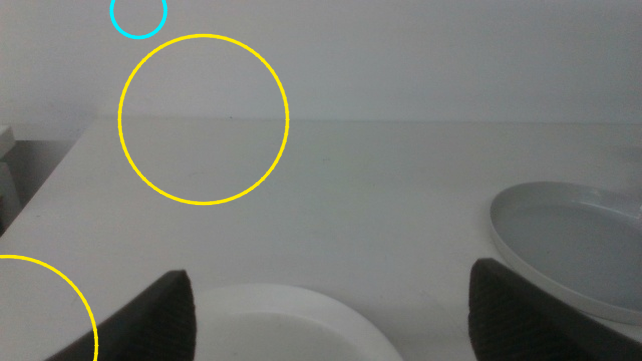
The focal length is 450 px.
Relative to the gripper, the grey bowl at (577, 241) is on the right.
